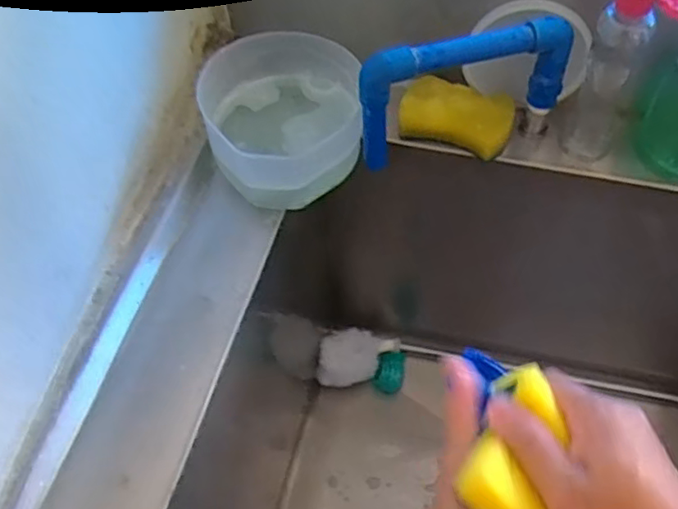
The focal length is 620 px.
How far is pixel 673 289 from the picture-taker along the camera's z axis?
0.837 meters

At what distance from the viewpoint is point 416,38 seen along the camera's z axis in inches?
25.92

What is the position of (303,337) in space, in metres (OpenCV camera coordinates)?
(-0.047, 0.113, 0.843)

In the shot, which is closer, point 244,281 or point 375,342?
point 244,281

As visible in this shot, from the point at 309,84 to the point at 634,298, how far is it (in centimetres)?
59.0

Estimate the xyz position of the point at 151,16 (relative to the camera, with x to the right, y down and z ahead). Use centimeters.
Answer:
(-15.2, -19.4, 51.3)

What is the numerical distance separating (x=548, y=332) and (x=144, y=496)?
69.7 cm

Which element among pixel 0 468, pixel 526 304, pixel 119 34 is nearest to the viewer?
pixel 0 468

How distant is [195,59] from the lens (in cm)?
59.9

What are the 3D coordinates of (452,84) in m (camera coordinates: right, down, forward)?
(0.107, -0.160, 0.575)

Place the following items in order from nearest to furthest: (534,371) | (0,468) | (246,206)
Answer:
(534,371)
(0,468)
(246,206)

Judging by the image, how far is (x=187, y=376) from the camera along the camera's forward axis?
44.0 cm

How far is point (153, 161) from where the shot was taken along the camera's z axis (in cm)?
53.9

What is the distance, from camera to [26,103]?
37.4cm

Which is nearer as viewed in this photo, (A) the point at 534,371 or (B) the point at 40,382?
(A) the point at 534,371

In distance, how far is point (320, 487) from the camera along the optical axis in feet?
2.529

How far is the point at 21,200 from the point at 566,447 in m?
0.345

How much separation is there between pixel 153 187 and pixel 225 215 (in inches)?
2.50

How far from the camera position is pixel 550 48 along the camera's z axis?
492 mm

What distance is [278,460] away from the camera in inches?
30.54

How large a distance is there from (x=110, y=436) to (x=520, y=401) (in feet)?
0.886

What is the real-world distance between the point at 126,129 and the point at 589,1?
385 mm

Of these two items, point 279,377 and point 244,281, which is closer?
point 244,281
